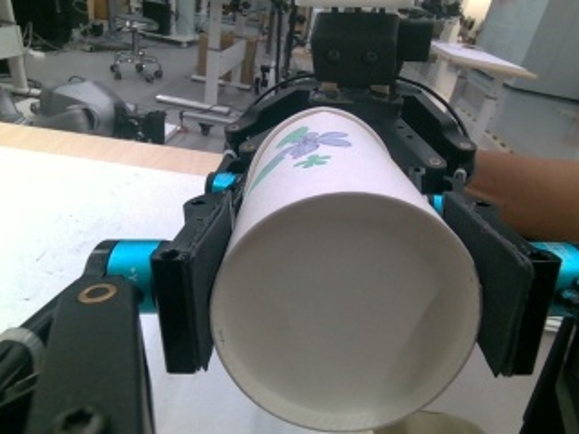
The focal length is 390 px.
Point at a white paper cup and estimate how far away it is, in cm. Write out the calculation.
Location: (344, 310)
Edges: (224, 365), (428, 205)
Span in the image = √((428 - 224)² + (365 - 205)²) = 259 px
Actual span ≈ 5.3 cm
Distance from the camera = focal length × actual span / span in the image = 390 × 5.3 / 259 = 8.0 cm
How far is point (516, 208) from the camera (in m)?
0.305
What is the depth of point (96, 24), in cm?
399.6
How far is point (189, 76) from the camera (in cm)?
341.4
